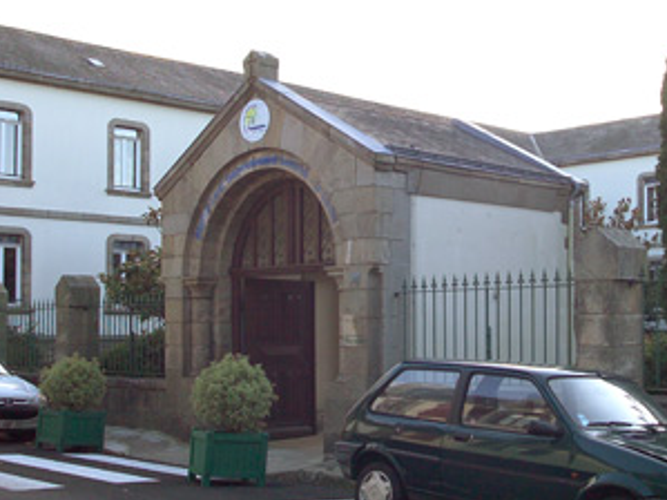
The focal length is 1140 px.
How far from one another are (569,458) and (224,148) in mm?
9232

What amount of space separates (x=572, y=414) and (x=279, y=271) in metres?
8.30

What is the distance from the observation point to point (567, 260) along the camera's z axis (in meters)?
17.0

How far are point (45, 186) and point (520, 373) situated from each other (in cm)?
2486

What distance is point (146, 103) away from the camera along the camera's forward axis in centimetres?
3421

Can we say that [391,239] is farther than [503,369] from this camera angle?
Yes

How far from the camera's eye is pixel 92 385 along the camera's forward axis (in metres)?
15.9

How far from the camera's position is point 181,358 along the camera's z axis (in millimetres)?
17349

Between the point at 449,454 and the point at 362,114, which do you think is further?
the point at 362,114

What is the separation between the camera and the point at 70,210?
32.7 metres

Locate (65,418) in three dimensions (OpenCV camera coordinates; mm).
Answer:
(-3459, 2189, 15729)

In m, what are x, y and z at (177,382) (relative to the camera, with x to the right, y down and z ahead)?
(-2.25, 1.93, 17.38)

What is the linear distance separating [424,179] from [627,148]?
1244 inches

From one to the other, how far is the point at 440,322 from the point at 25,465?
5174 mm

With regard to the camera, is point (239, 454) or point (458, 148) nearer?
point (239, 454)

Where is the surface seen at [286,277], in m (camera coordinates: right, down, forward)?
(-0.68, 0.41, 17.64)

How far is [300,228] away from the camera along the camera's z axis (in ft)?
53.9

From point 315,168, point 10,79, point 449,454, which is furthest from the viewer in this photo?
point 10,79

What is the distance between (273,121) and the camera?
15748 mm

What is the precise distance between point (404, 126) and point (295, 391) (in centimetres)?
445

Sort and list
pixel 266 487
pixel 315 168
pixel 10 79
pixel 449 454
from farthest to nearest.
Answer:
pixel 10 79
pixel 315 168
pixel 266 487
pixel 449 454

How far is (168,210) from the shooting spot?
58.4 feet

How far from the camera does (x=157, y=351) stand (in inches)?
739
